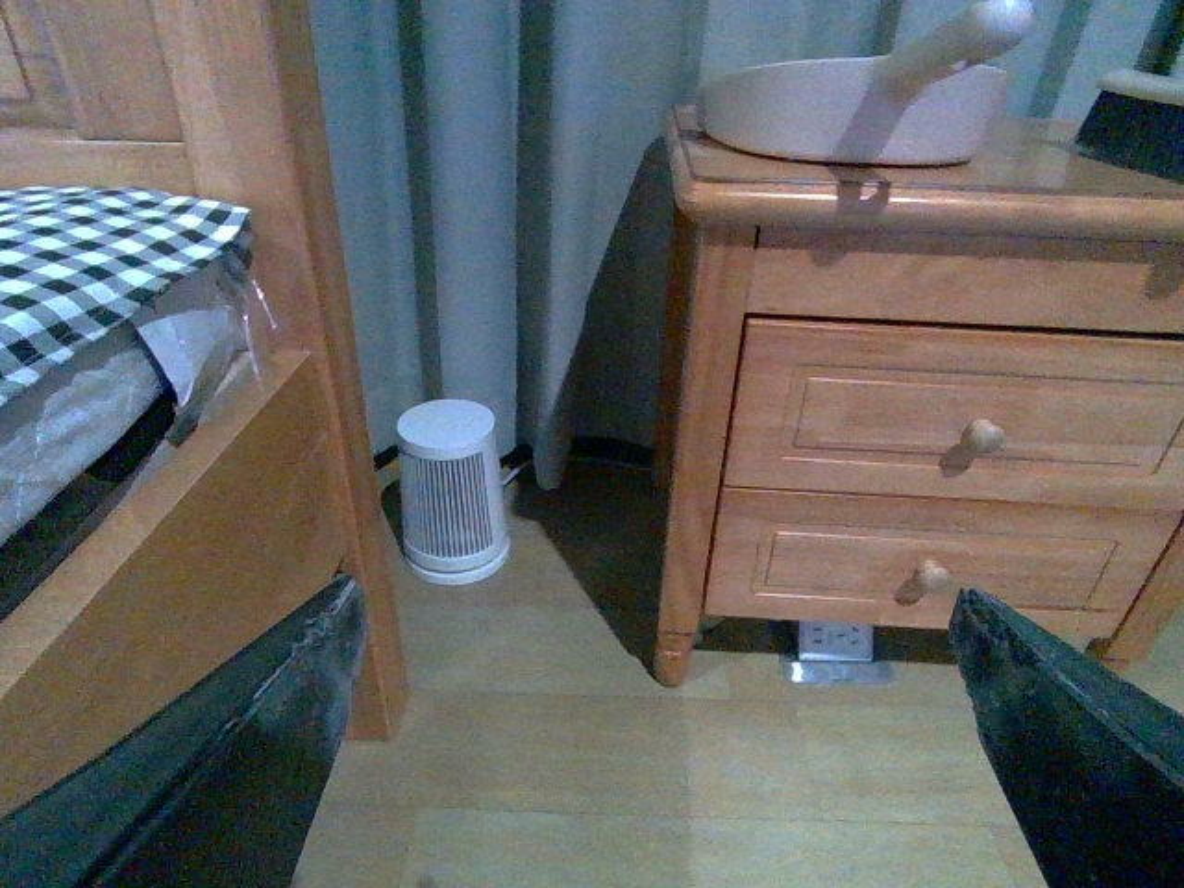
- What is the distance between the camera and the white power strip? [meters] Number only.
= 0.795
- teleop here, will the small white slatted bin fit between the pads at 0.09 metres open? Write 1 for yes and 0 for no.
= 0
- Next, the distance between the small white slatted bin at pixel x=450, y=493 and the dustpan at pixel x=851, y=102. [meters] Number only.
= 0.561
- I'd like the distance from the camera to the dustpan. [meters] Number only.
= 0.506
